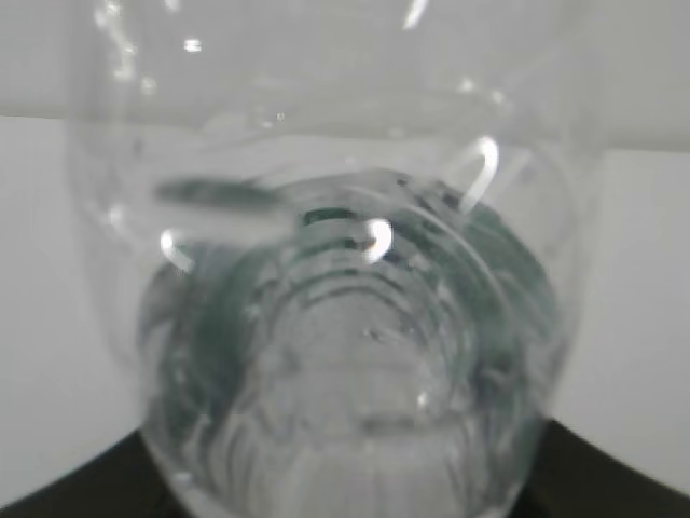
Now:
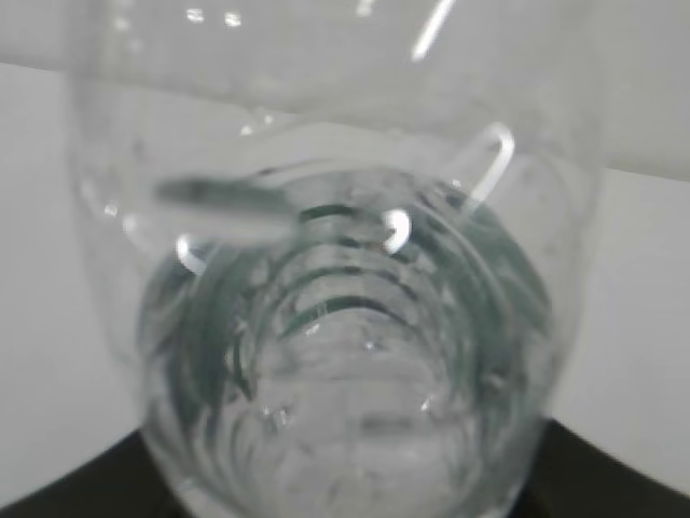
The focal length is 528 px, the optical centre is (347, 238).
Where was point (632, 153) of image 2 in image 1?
[656, 129]
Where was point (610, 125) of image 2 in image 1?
[627, 99]
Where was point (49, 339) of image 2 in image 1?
out of view
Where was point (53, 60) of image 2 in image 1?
out of view
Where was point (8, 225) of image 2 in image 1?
out of view
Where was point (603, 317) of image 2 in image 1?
[661, 343]
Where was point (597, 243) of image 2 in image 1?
[635, 242]
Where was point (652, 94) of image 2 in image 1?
[673, 56]
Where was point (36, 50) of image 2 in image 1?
out of view
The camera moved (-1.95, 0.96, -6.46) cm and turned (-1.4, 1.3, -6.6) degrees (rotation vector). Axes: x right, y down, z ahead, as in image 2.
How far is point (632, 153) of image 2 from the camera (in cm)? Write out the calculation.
Match in image 1: (656, 129)
Lens distortion: small
Without the rotation = (656, 129) rotated by (1.4, -1.3, 6.6) degrees = (653, 152)
Disparity in x = 653 − 632 = 21 px
Pixels from centre = 653 − 347 = 306 px
Depth = (focal length × move right − pixels from centre × move ahead) / disparity = (528 × (-1.95) − 306 × (-6.46)) / 21 = (-1029.6 − (-1976.76)) / 21 = 947.16 / 21 = 45.1 cm
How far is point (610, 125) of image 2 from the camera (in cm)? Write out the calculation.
Match in image 1: (627, 99)
Lens distortion: small
Without the rotation = (627, 99) rotated by (1.4, -1.3, 6.6) degrees = (628, 119)
Disparity in x = 628 − 610 = 18 px
Pixels from centre = 628 − 347 = 281 px
Depth = (focal length × move right − pixels from centre × move ahead) / disparity = (528 × (-1.95) − 281 × (-6.46)) / 18 = (-1029.6 − (-1815.26)) / 18 = 785.66 / 18 = 43.6 cm
